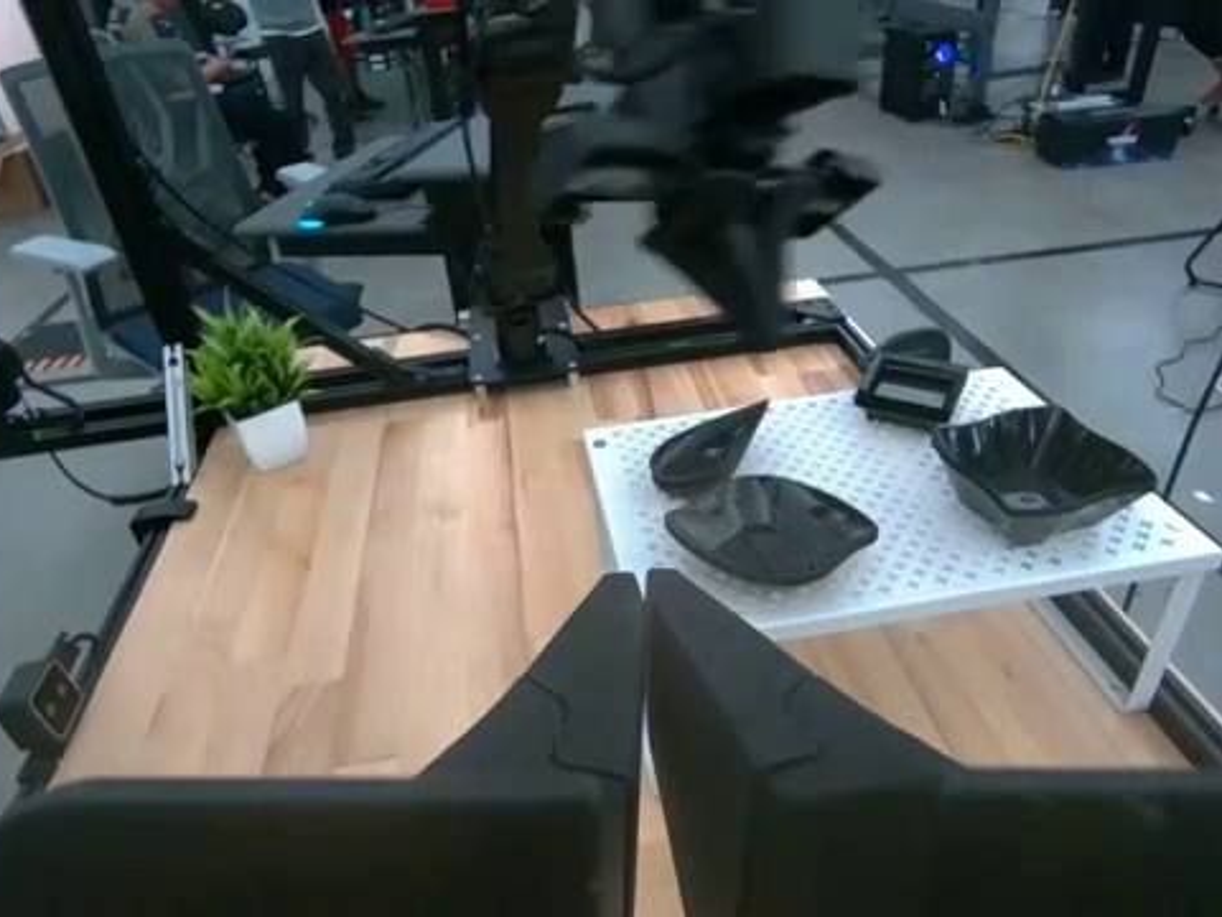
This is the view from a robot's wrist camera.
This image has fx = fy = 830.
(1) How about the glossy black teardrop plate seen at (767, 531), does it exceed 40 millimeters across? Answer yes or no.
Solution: yes
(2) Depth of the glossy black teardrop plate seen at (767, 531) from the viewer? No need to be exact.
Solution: about 444 millimeters
